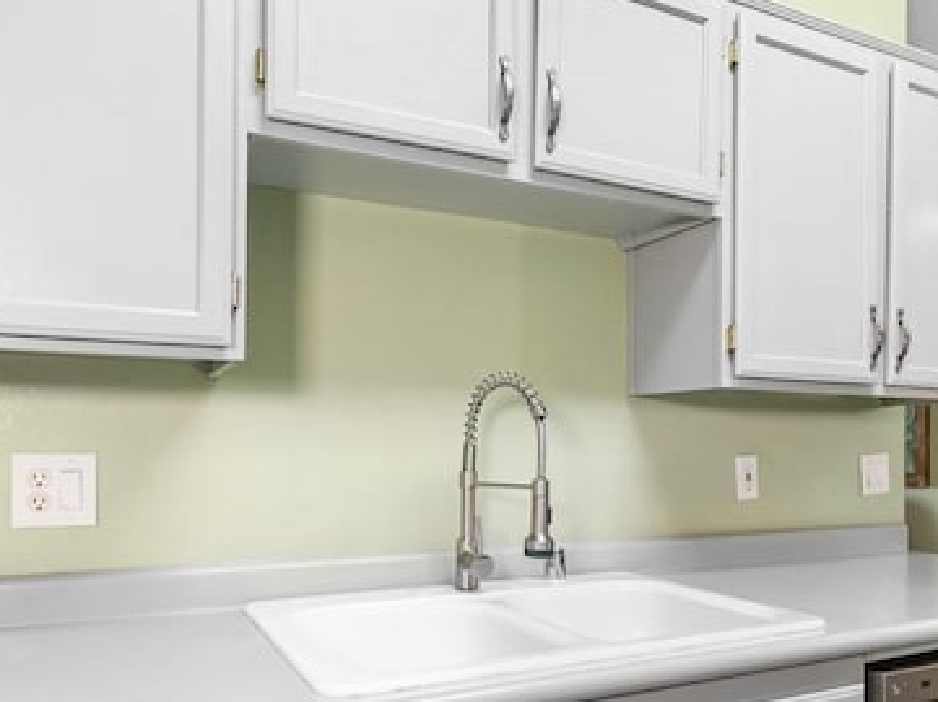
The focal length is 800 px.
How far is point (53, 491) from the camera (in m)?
1.368
